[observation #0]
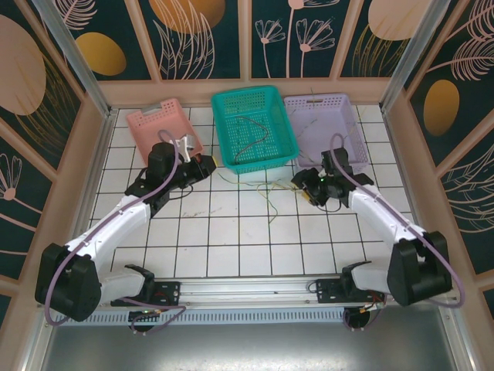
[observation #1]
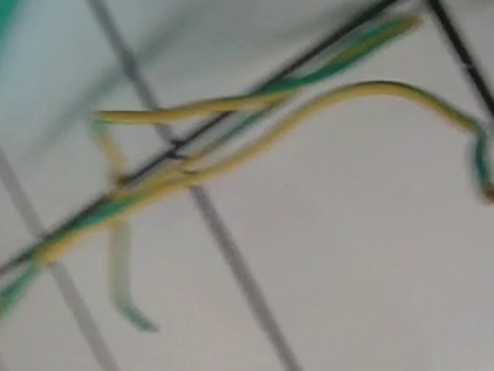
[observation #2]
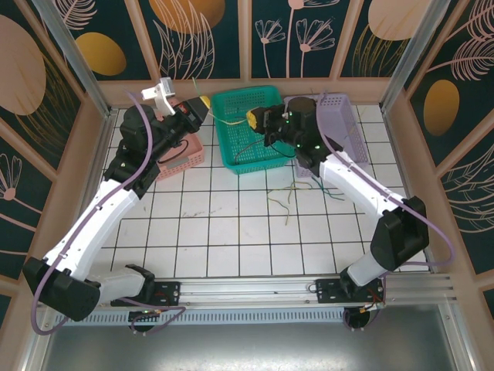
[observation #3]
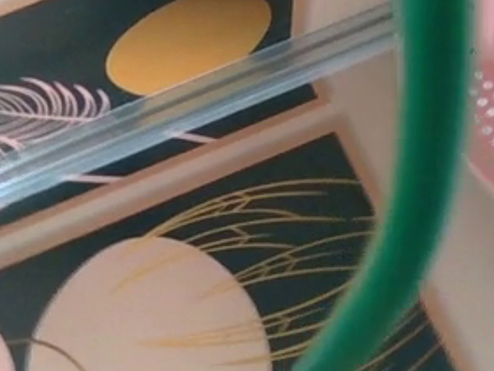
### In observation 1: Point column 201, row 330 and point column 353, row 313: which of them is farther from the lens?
Point column 201, row 330

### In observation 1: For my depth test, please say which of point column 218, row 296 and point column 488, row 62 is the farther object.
Point column 218, row 296

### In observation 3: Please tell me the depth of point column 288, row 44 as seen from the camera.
Around 789 mm

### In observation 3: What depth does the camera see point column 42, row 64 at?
Around 637 mm

